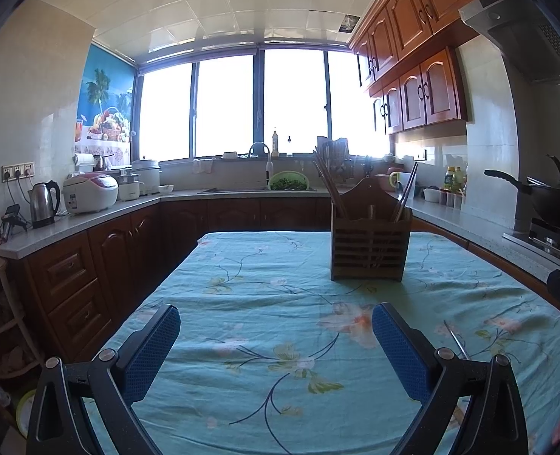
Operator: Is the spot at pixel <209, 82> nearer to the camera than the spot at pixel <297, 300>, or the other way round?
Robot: spot at pixel <297, 300>
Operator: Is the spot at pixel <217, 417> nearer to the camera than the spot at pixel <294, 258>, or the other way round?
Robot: spot at pixel <217, 417>
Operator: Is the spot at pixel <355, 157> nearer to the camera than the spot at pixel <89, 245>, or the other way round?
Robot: spot at pixel <89, 245>
